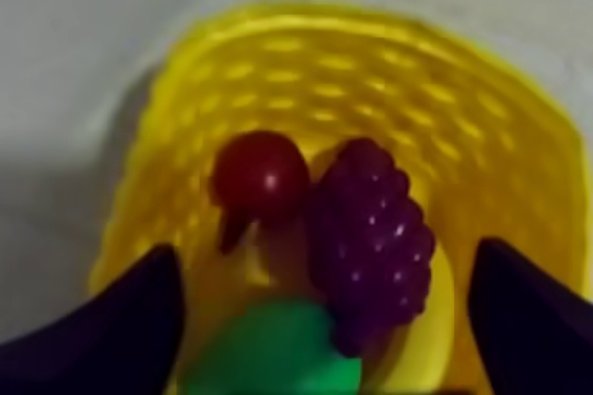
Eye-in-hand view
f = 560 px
Please work out how wide the small red fruit at pixel (259, 174) is. -> About 5.3 centimetres, judging by the image.
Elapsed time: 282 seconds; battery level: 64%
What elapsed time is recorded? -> The recorded elapsed time is 282 seconds.
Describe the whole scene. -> A yellow basket with a textured, perforated-looking wall holds several shiny toy-like fruits, including a purple bunch of grapes, a round red item, and green and yellow pieces. Dark gripper fingers reach in from the lower left and lower right. The basket rests on a pale grey surface.
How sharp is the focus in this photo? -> Soft and blurry
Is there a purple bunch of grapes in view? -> Yes, a purple bunch of grapes is in view.
